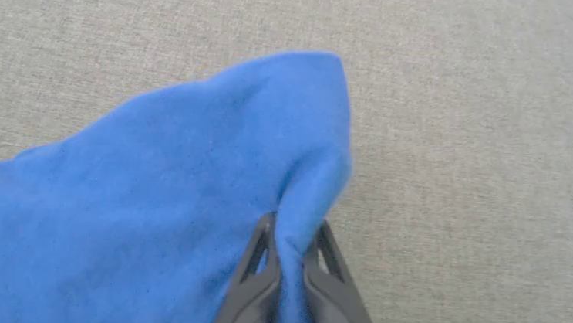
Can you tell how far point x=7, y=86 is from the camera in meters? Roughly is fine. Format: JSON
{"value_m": 0.21}

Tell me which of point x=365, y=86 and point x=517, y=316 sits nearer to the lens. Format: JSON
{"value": "point x=517, y=316"}

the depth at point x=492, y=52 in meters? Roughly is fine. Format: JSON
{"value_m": 0.27}

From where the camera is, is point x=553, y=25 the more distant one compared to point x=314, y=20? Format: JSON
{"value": true}

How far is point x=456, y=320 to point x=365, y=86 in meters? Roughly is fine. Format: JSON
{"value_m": 0.14}

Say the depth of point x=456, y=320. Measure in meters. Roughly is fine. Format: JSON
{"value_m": 0.18}

